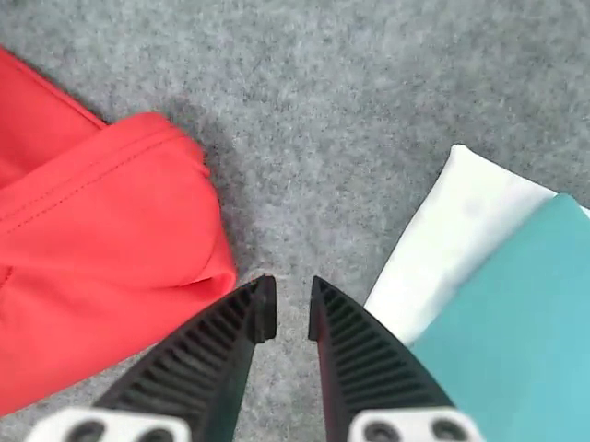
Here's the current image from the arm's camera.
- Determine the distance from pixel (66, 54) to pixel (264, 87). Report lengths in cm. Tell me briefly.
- Just about 9.5 cm.
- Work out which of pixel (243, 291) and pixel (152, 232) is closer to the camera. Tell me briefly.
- That would be pixel (243, 291).
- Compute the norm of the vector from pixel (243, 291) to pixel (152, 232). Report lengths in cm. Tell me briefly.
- 9.0 cm
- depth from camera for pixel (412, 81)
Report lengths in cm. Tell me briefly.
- I'd estimate 20.7 cm.
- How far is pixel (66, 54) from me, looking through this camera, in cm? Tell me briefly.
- Somewhere near 20.1 cm.
